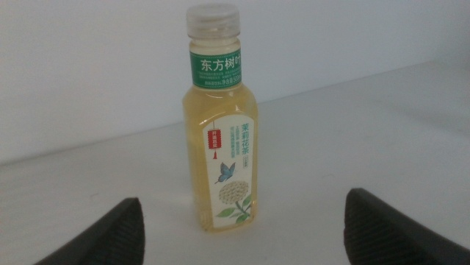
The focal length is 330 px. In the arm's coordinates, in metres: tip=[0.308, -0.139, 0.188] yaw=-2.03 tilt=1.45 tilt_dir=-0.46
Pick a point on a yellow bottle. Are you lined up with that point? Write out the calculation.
Yellow bottle: at (221, 140)
Where the gripper would land if it went straight down: below the image
Gap right in the image: about -0.015 m
Gap up in the image: about 0.150 m
Image right, in the arm's axes = (cos(yaw), sin(yaw)) = (cos(-2.03), sin(-2.03)) = (-0.443, -0.896)
Image up, in the arm's axes = (-sin(yaw), cos(yaw)) = (0.896, -0.443)
Move = gap right * image right + gap up * image up = -0.015 * (-0.443, -0.896) + 0.150 * (0.896, -0.443) = (0.141, -0.053) m
Target = tip + move = (0.308, -0.139) + (0.141, -0.053) = (0.449, -0.192) m
Distance to move = sqrt(0.141^2 + (-0.053)^2) = 0.151 m
Lined up (within 0.02 m)? 0.151 >= 0.02, so no
